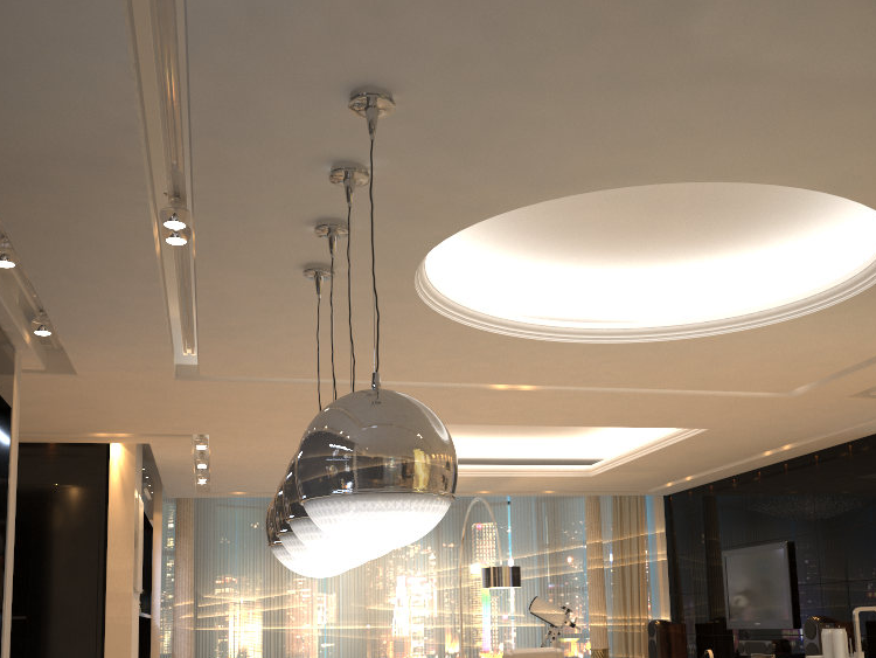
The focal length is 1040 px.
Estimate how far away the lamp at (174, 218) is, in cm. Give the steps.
Opposite edges: (173, 197), (178, 246)
Real span ≈ 18.3 cm
Span in pixels = √((178 − 173)² + (246 − 197)²) = 49 px
Depth = focal length × real span / span in pixels = 1040 × 18.3 / 49 = 388.4 cm
